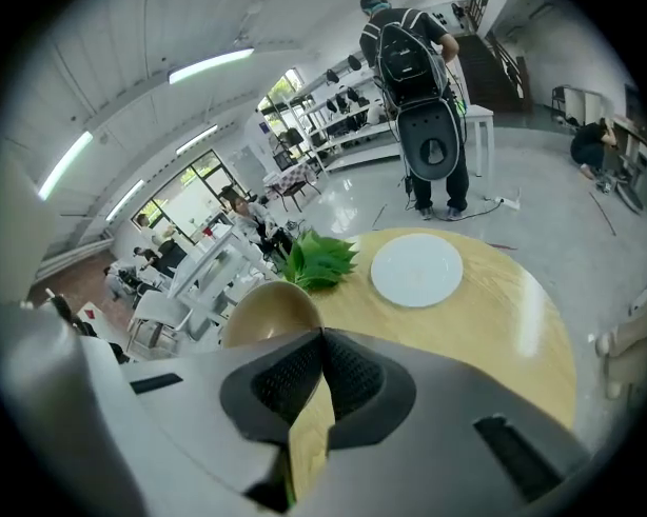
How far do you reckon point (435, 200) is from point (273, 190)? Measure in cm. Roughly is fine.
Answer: ~246 cm
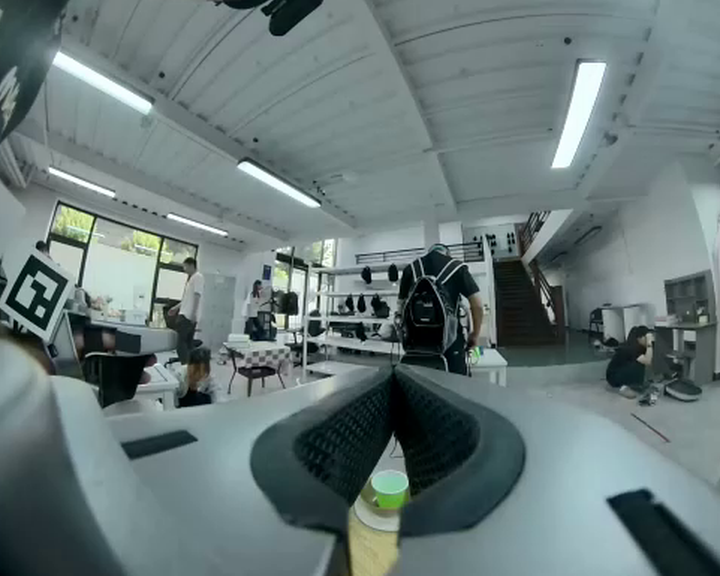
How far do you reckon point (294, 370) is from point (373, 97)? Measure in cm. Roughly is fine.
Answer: ~406 cm
